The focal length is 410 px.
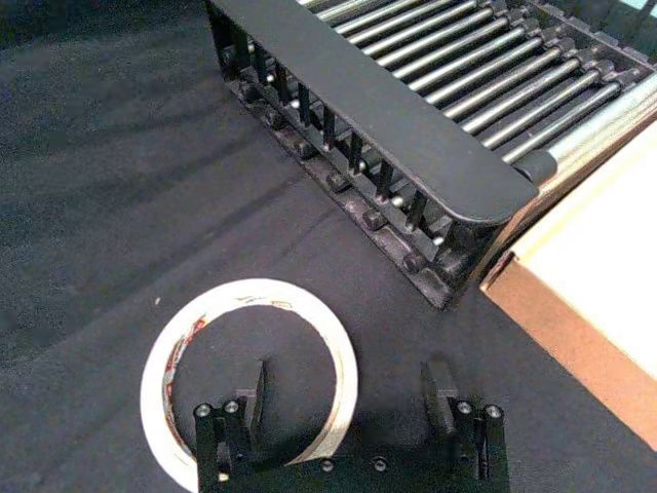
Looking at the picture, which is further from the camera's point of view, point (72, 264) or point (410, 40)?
point (410, 40)

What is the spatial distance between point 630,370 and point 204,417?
0.537 ft

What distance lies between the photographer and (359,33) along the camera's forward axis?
0.979ft

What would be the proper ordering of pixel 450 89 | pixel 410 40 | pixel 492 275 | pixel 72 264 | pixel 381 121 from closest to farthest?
pixel 381 121 < pixel 492 275 < pixel 72 264 < pixel 450 89 < pixel 410 40

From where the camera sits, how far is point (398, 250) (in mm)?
212

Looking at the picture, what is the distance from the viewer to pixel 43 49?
0.31 metres

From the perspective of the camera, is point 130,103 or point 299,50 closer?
point 299,50

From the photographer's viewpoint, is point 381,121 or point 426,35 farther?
point 426,35

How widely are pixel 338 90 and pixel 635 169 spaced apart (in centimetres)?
20.8

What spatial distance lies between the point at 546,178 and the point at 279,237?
0.436 feet

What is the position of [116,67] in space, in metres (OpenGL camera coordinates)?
(-0.162, 0.140, -0.302)

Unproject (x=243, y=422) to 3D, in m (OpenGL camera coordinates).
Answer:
(-0.033, -0.064, -0.151)

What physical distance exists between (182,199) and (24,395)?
0.400 feet

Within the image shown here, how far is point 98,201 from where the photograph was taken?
23.5cm

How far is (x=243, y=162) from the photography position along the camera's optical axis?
25.2cm

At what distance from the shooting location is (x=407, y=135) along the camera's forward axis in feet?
0.46

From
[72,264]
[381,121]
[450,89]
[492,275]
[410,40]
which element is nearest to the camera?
[381,121]

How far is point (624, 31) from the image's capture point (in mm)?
277

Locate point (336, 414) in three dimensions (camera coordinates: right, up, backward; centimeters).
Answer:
(0.2, -6.7, -16.7)

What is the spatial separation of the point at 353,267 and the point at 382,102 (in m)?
0.09

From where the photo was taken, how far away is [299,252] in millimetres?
218

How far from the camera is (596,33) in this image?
288mm

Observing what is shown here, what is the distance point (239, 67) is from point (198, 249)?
0.433 feet
